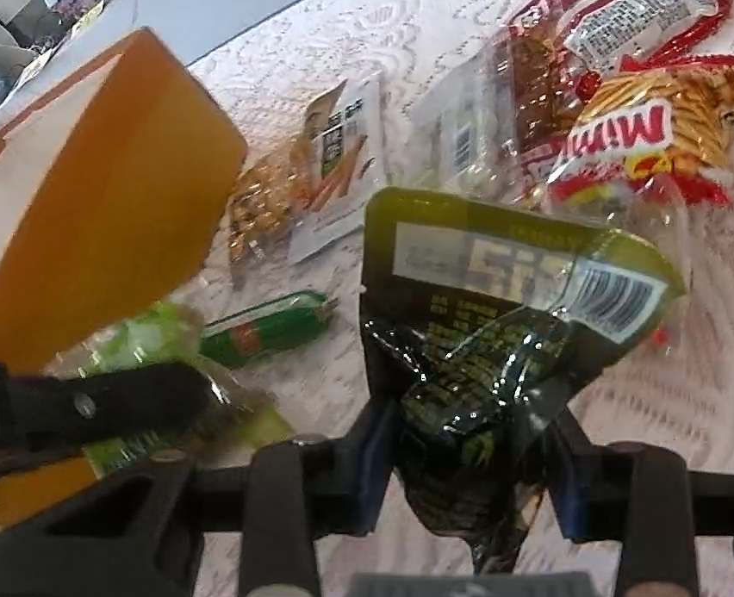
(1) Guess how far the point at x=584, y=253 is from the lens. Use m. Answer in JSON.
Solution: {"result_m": 0.121}
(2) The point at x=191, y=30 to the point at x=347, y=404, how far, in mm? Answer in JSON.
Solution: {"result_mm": 1779}
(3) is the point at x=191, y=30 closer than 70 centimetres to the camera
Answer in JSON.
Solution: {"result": false}
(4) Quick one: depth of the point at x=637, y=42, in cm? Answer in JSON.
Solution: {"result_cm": 27.0}
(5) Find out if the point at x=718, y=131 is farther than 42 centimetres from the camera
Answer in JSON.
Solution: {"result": false}
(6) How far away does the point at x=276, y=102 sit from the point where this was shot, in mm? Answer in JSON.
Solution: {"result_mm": 457}
